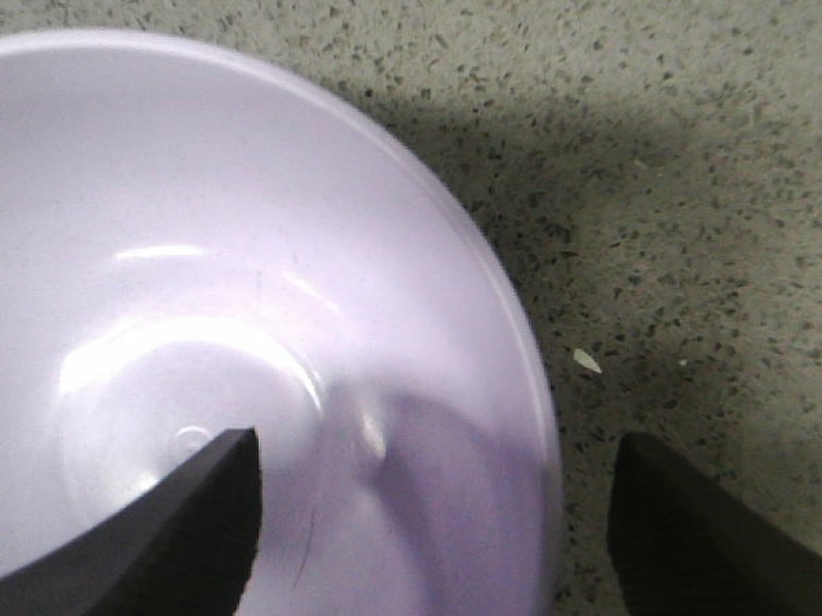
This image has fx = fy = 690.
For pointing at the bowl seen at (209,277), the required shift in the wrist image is up.
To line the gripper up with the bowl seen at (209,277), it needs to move 5 centimeters left.
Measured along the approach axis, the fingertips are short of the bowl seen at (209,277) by 4 centimeters.
